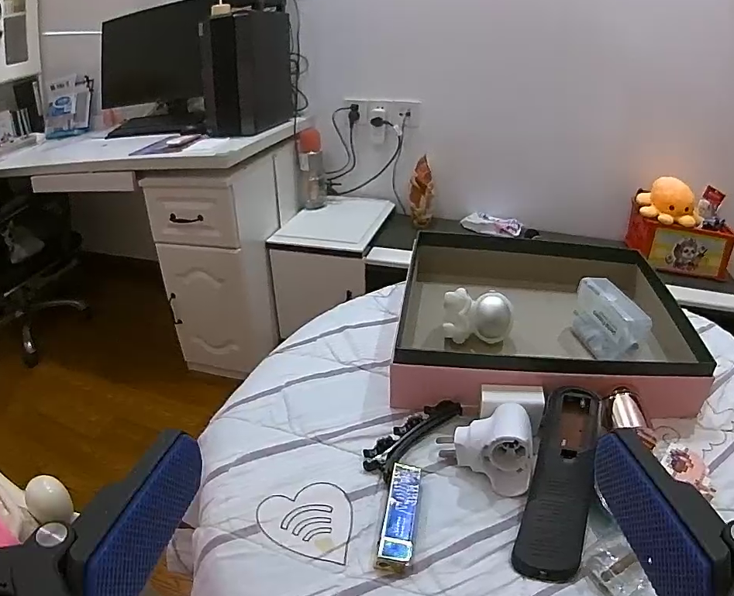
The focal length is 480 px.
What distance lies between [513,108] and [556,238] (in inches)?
17.20

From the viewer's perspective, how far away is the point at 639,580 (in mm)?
228

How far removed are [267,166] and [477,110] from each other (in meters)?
0.672

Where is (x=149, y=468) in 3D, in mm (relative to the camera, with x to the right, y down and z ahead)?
(-45, 35, 87)

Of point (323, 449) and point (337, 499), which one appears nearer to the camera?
point (337, 499)

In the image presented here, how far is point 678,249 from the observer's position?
1201mm

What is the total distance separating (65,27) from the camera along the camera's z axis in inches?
63.49

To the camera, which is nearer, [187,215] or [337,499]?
[337,499]

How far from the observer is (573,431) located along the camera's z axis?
312mm

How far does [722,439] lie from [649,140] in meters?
1.282

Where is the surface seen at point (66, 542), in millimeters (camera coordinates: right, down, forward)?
(-54, 43, 64)

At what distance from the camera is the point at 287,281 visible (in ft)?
4.696

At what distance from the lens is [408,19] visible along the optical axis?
51.46 inches

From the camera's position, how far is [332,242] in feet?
4.436

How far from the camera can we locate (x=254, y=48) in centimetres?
119.7

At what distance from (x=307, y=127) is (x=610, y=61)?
1003mm

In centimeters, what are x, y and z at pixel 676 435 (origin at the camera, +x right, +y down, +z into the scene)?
(26.2, 11.9, 33.3)

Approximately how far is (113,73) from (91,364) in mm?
1084

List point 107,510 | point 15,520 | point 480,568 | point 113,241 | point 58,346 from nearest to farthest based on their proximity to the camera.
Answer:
point 107,510
point 480,568
point 15,520
point 58,346
point 113,241

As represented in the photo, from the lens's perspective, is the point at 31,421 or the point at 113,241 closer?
the point at 31,421

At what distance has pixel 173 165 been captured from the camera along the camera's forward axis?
115.0cm

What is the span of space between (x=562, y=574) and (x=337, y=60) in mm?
1538

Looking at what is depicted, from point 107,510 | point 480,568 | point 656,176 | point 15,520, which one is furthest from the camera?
point 656,176
